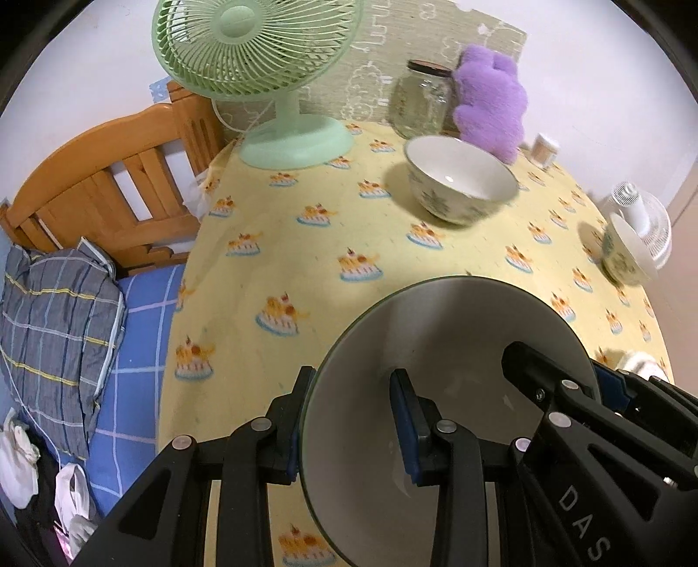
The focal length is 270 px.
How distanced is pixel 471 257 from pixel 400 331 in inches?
7.52

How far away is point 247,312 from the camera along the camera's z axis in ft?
0.683

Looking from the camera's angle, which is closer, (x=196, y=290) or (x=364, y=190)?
(x=196, y=290)

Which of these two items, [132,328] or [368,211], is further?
[132,328]

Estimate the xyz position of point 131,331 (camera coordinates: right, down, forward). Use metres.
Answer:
(-0.535, 0.065, 0.484)

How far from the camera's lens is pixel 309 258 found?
0.783ft

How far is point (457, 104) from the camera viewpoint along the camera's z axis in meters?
0.350

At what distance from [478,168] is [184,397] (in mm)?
371

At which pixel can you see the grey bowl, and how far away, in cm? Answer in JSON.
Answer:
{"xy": [441, 392], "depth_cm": 12.1}

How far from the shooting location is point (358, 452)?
95mm

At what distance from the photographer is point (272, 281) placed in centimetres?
22.4

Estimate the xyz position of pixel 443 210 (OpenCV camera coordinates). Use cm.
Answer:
(8.6, -8.9, 23.3)

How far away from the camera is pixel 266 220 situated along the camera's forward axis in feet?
0.853

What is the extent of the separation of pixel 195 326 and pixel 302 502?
16.0cm

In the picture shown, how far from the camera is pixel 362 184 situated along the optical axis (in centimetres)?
30.0

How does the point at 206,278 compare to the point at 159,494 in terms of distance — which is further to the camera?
the point at 206,278

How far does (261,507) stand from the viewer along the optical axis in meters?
0.047

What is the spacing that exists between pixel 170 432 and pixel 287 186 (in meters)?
0.282
